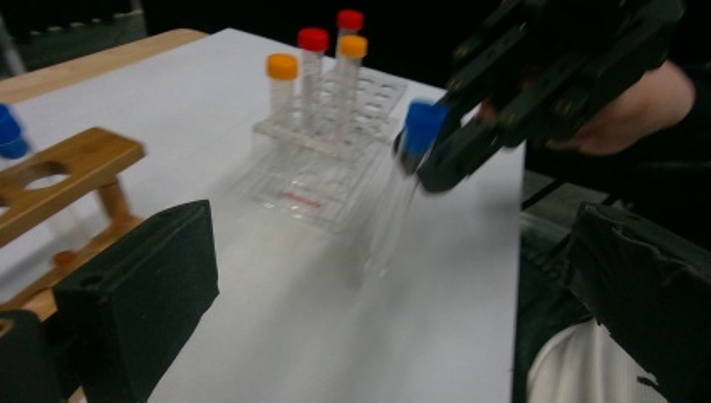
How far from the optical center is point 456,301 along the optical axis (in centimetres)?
26.1

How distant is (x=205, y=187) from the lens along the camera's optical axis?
31.3 cm

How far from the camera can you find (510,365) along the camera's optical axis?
0.754ft

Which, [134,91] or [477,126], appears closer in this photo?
[477,126]

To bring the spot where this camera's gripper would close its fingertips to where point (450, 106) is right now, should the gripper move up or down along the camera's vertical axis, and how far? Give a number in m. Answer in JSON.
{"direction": "up", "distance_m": 0.057}

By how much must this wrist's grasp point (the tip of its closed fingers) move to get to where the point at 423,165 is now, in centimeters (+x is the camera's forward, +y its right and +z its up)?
(5.3, 2.1, 2.4)

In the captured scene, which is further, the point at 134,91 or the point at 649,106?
the point at 134,91

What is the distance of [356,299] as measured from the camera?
0.25 meters

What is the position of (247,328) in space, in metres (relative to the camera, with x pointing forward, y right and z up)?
(0.223, -0.066, -0.077)

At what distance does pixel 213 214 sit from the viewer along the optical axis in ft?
0.95

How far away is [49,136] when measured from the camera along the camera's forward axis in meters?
0.33

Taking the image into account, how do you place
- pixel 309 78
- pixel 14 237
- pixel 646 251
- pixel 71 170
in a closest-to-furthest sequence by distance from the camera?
pixel 646 251
pixel 14 237
pixel 71 170
pixel 309 78

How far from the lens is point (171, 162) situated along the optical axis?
1.087ft

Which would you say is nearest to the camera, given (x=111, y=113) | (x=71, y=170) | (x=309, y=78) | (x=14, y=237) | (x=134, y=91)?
(x=14, y=237)

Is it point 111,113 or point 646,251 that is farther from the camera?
point 111,113

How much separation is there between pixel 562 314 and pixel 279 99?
298 millimetres

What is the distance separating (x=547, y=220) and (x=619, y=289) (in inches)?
58.16

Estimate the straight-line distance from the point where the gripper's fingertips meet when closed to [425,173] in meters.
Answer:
0.06

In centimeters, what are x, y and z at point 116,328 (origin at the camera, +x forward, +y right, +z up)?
(5.7, -3.8, -2.0)

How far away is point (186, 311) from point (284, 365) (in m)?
0.15

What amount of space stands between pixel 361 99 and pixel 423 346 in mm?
210

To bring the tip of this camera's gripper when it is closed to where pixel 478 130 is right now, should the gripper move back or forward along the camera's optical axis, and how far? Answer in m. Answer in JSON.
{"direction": "forward", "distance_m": 0.049}

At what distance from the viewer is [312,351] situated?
218mm

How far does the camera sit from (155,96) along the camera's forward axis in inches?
16.29

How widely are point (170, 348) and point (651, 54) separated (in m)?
0.21

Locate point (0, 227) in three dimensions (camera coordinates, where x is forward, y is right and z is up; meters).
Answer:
(0.150, -0.147, -0.011)

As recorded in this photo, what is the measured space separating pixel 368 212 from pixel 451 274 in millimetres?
88
